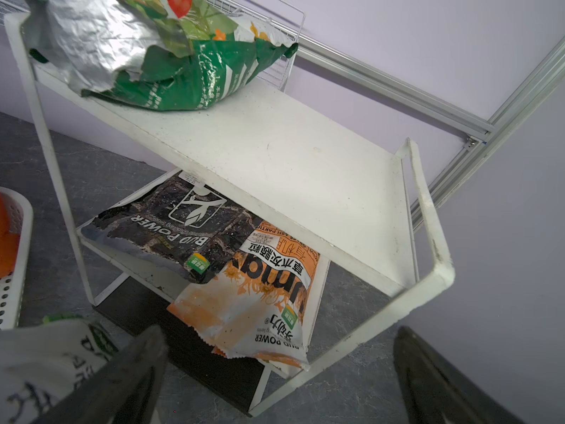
Input: Is the crinkled silver-and-green foil bag near (101, 44) leftwards compared to the claw? Write 1 for yes and 0 for no.
Output: 1
Input: How far away along the pointing direction is the crinkled silver-and-green foil bag near (101, 44) from the gripper fingertips in mm? Number only.
Output: 88
Input: Measure how far the crinkled silver-and-green foil bag near (101, 44) sits above or below the gripper's centerline in the wrist view. Measure in mm.
Output: up by 104
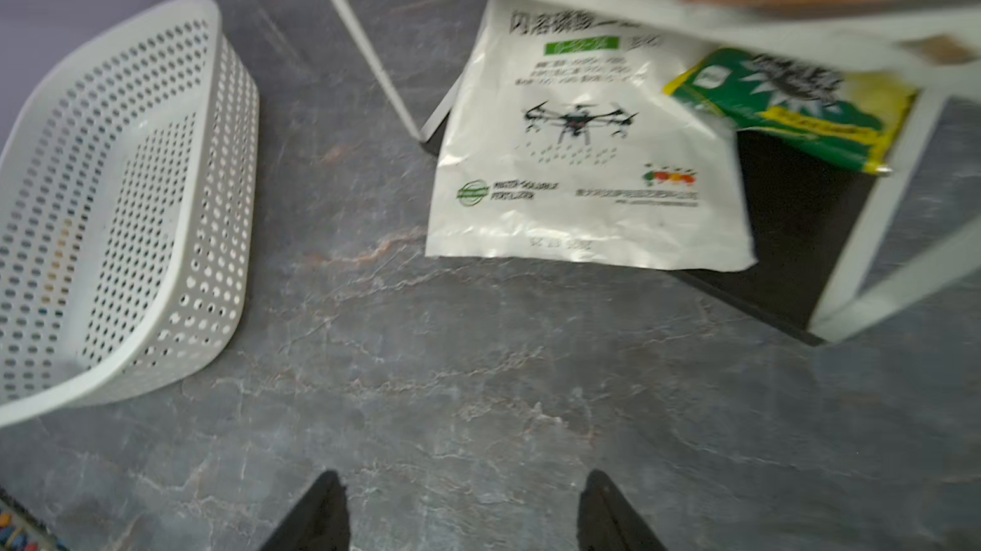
Input: Is the flat white drone-print fertilizer pouch near (584, 136) leftwards compared to the claw? Write 1 for yes and 0 for no.
Output: 0
Input: How far away along the pointing direction is the flat white drone-print fertilizer pouch near (584, 136) from the gripper fingertips in mm? Number only.
Output: 234
Input: Measure how far the flat white drone-print fertilizer pouch near (584, 136) sits above or below the gripper's centerline in the wrist view. Measure in mm.
Output: up by 26
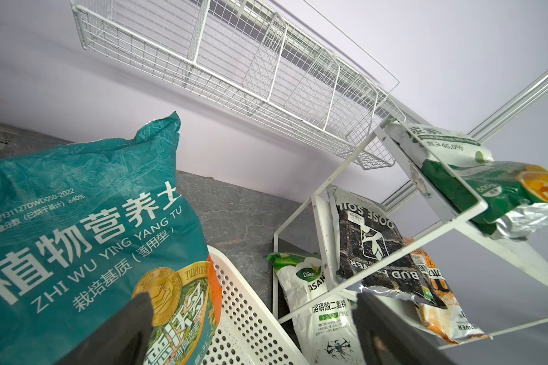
Input: Is the teal soil bag near (62, 227) leftwards compared to the claw? Write 1 for yes and 0 for no.
Output: 1
Input: How far away along the pointing direction is the teal soil bag near (62, 227) from the gripper fingertips in mm? Number only.
Output: 80
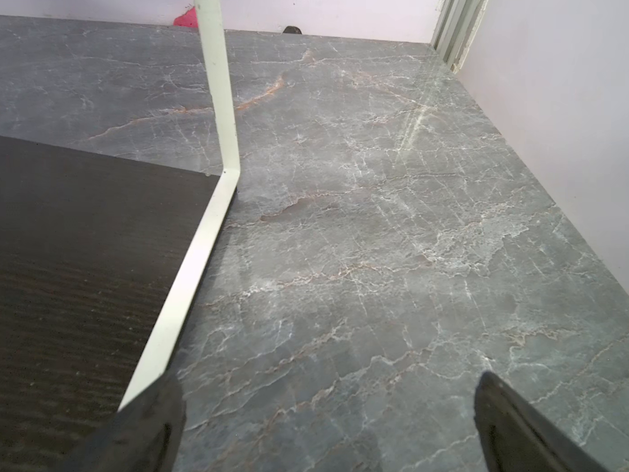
Input: Is the thin corner post near (218, 74) leftwards compared to the claw? Write 1 for yes and 0 for no.
Output: 1
Input: How far away along the pointing direction is the thin corner post near (218, 74) from the gripper fingertips in mm? Number only.
Output: 117
